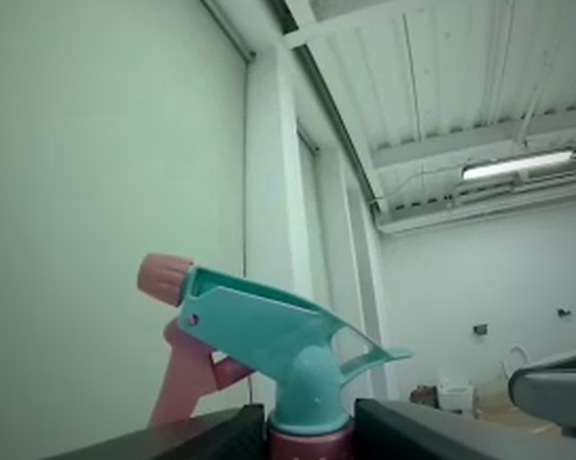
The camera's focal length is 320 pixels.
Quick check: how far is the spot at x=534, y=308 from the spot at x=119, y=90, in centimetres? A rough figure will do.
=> Approx. 434 cm
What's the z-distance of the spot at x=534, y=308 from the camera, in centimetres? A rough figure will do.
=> Approx. 316 cm
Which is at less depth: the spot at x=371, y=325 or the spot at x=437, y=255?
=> The spot at x=371, y=325
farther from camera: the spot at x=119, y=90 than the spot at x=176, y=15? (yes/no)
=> No
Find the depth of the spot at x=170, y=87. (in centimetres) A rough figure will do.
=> Approx. 95 cm
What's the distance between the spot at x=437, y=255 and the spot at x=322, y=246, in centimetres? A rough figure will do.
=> Approx. 234 cm
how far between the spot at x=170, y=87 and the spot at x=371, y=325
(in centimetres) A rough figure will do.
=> Approx. 234 cm
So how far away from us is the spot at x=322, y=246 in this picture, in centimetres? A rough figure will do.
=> Approx. 215 cm
